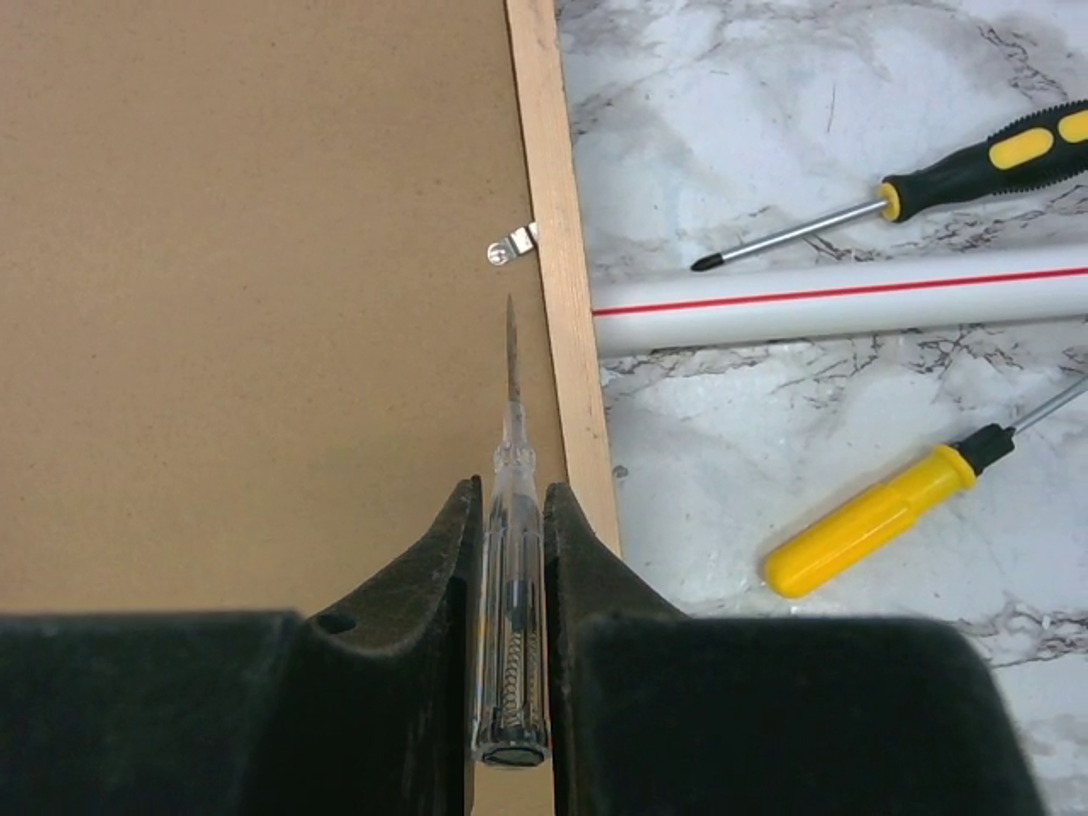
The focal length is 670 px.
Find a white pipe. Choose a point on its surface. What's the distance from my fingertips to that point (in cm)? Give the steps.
Where the fingertips would meet: at (523, 500), depth: about 14.9 cm
White pipe: at (1014, 284), depth: about 22.5 cm
Forward = object depth - fingertip depth = 22.5 - 14.9 = 7.6 cm
Right of the fingertips: about 16.5 cm
Down from the fingertips: about -6.3 cm
Total distance = sqrt(forward^2 + right^2 + down^2) = sqrt(7.6^2 + 16.5^2 + (-6.3)^2) = 19.2 cm
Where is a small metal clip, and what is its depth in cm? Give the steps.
Position in the image: (519, 242)
Opposite edges: (488, 258), (536, 233)
Size in pixels = sqrt((536 - 488)^2 + (258 - 233)^2) = 54 px
Actual size: about 1.8 cm
Distance from the camera = focal length * actual size / size in pixels = 670 * 1.8 / 54 = 22.3 cm
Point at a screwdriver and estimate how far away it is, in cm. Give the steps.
Position in the image: (886, 510)
Opposite edges: (916, 462), (941, 501)
Size in pixels = sqrt((941 - 916)^2 + (501 - 462)^2) = 46 px
Actual size: about 1.6 cm
Distance from the camera = focal length * actual size / size in pixels = 670 * 1.6 / 46 = 23.3 cm
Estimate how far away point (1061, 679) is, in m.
0.25
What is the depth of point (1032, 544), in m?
0.25
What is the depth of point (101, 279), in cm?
23.5
